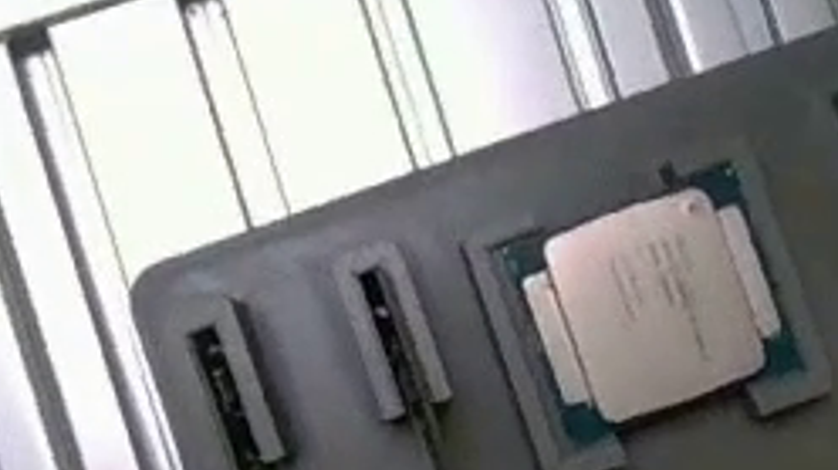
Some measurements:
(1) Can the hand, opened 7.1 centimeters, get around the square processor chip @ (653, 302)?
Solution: Yes.
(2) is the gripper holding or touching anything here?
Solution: No, no gripper contact visible.
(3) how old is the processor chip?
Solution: Can't tell from the photo.
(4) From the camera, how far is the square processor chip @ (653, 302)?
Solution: 27.9 centimeters.
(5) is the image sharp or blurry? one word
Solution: Blurry
